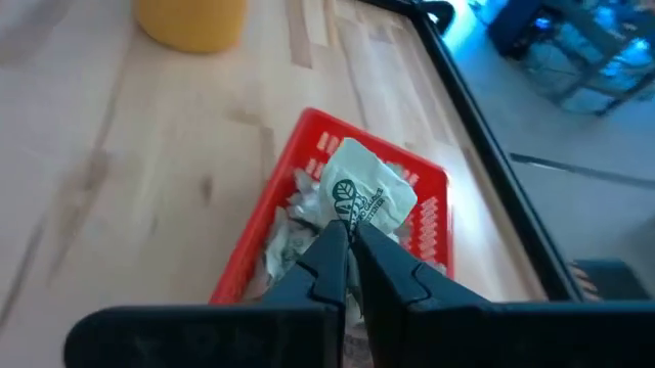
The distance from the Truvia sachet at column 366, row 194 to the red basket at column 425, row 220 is thirteen centimetres.
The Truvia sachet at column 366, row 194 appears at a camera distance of eleven centimetres.
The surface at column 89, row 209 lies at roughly nineteen centimetres from the camera.
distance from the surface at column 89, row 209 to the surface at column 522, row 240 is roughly thirty-four centimetres
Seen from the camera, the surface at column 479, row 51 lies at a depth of two hundred seventy-six centimetres.
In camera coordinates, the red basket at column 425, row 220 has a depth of twenty-three centimetres.
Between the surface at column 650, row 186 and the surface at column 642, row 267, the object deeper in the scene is the surface at column 650, row 186.
